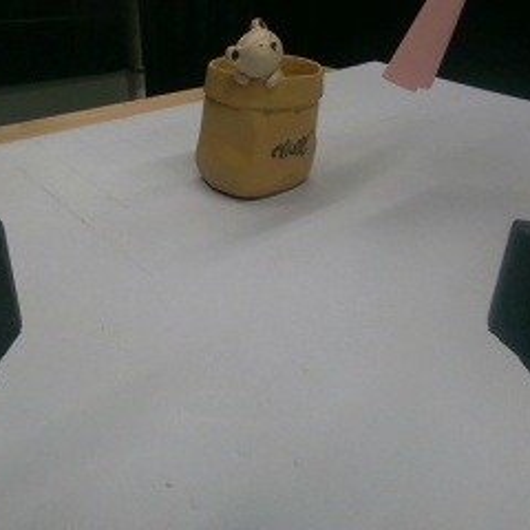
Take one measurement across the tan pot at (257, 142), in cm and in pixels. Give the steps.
Actual size ≈ 7.4 cm
Edges: (202, 119), (314, 132)
Size in the image = sqrt((314 - 202)^2 + (132 - 119)^2) = 113 px
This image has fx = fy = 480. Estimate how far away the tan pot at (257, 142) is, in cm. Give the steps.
Distance from the camera = focal length * actual size / size in the image = 480 * 7.4 / 113 = 31.4 cm
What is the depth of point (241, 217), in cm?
30.0
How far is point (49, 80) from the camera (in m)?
1.65
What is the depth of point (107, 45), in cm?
171.8
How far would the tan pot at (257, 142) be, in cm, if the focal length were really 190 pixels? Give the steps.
Distance from the camera = focal length * actual size / size in the image = 190 * 7.4 / 113 = 12.4 cm
